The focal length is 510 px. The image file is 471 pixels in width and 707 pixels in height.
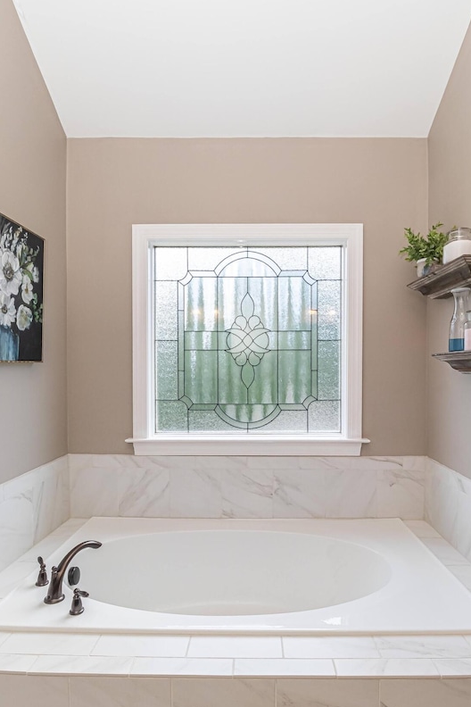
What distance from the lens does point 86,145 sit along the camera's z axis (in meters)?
2.59

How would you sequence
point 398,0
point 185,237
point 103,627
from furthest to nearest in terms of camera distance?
point 185,237 → point 398,0 → point 103,627

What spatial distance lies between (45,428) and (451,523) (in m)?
1.87

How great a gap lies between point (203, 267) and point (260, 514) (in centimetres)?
129

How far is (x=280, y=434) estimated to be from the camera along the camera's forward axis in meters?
2.64

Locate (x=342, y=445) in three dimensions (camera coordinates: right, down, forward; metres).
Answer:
(0.53, 0.46, 2.56)

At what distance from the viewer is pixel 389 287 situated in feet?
8.35

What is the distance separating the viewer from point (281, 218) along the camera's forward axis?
100 inches

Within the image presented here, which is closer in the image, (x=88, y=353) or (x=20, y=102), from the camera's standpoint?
(x=20, y=102)

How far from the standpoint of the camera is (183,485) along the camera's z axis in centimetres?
261

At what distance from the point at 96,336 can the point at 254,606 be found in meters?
1.50

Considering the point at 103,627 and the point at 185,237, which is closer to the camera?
the point at 103,627

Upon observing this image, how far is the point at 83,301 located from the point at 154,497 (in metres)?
1.05

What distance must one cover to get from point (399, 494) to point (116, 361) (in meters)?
1.57

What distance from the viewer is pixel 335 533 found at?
2.39 metres

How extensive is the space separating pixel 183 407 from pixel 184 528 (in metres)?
0.59

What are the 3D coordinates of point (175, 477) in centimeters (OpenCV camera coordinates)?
(-30, 62, 261)

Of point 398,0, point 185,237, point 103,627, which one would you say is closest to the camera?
point 103,627

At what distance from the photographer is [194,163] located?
2562 millimetres

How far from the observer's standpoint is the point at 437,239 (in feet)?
7.12

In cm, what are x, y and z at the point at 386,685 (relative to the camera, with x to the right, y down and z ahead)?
(40, 89, 137)

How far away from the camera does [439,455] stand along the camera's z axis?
94.8 inches

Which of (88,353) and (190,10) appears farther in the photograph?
(88,353)
